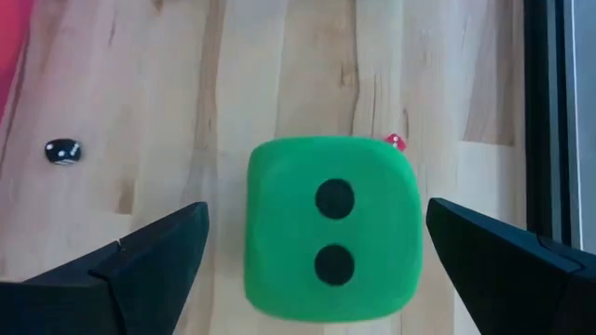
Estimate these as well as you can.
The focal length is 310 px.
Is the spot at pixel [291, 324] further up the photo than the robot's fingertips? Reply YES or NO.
NO

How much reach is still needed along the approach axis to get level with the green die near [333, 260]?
0.3 in

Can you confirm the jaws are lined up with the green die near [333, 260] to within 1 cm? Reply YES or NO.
NO

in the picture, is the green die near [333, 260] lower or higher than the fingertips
lower

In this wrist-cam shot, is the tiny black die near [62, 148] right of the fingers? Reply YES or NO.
NO

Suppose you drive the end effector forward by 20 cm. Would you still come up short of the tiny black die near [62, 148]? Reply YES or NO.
NO

